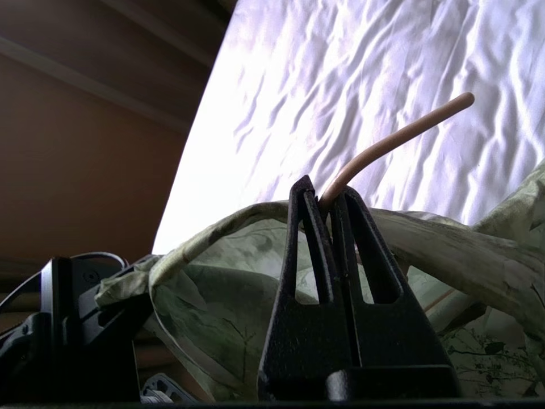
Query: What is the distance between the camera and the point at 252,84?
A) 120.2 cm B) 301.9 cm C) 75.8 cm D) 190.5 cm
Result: C)
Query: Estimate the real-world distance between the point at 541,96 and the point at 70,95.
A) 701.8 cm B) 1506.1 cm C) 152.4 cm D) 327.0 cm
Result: C)
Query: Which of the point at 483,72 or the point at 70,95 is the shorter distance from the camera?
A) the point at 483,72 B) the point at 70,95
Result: A)
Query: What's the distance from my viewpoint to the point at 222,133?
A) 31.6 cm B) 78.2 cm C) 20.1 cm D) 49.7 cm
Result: B)
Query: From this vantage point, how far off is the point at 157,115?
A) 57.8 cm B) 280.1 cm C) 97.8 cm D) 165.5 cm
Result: D)
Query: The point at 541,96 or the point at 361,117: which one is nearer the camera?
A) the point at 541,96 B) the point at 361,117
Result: A)
